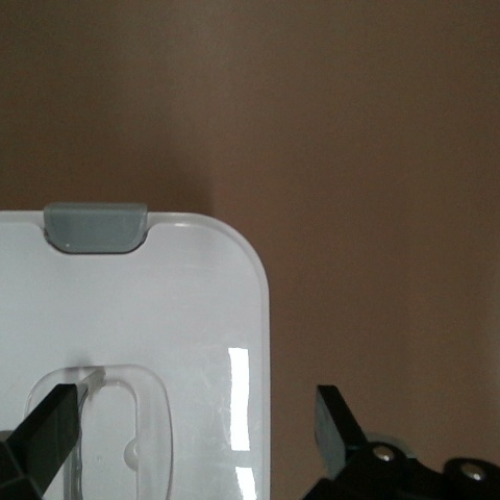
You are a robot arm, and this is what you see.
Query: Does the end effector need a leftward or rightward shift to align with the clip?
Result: Left.
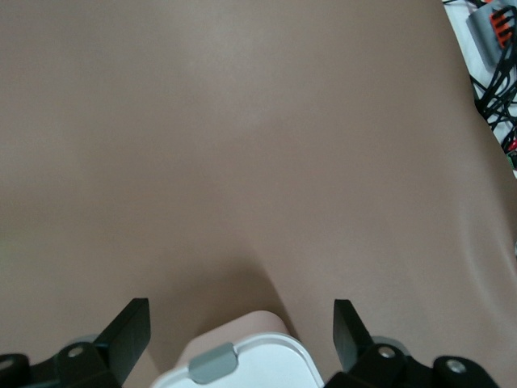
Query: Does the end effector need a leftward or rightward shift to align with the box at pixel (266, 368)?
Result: Right.
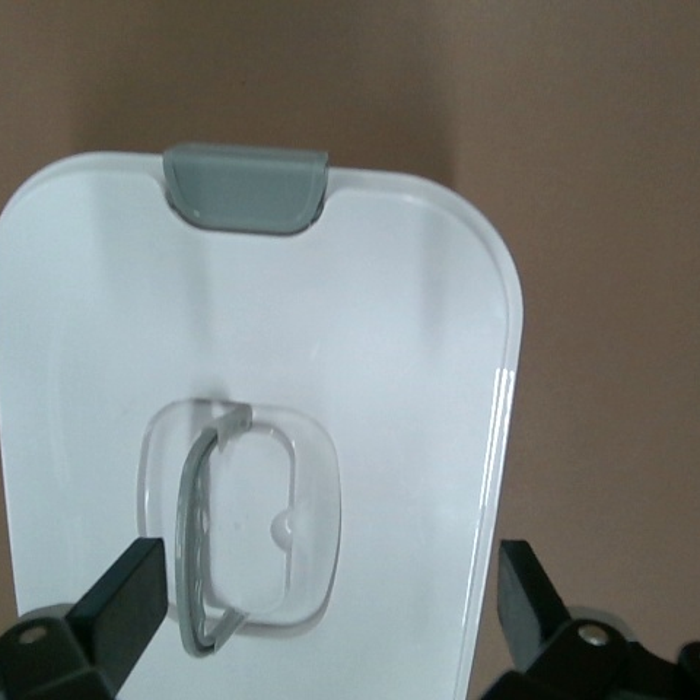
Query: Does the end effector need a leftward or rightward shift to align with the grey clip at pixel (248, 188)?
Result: Left.
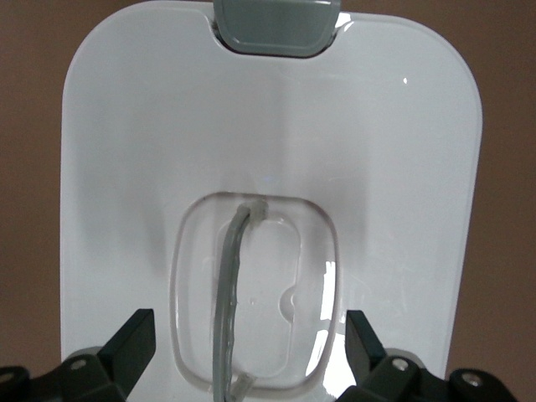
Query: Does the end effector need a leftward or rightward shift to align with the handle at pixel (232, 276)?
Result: Left.
